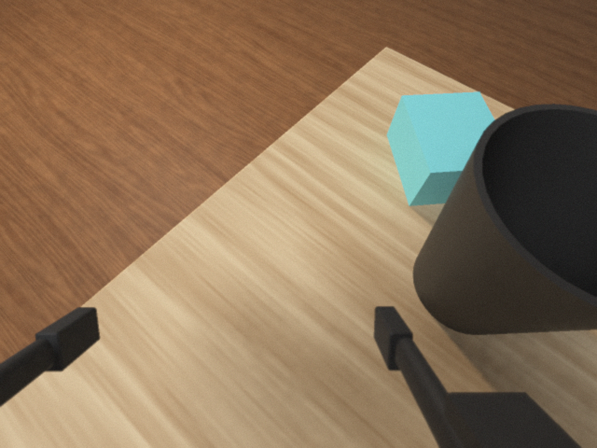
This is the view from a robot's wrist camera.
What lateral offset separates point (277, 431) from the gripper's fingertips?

0.011 m right.

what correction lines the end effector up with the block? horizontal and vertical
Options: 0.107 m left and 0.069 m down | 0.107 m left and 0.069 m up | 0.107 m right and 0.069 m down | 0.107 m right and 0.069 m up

0.107 m right and 0.069 m up

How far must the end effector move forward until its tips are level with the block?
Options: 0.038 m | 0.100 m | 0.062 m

0.100 m

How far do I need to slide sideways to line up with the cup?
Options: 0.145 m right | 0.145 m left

0.145 m right

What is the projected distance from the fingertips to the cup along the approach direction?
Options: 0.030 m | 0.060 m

0.060 m

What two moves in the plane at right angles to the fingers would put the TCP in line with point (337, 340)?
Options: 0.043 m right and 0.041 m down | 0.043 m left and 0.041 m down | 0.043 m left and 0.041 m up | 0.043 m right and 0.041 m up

0.043 m right and 0.041 m down

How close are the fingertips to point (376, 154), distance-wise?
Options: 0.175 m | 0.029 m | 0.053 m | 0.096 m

0.175 m

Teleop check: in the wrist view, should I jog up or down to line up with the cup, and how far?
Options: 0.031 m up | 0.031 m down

0.031 m up

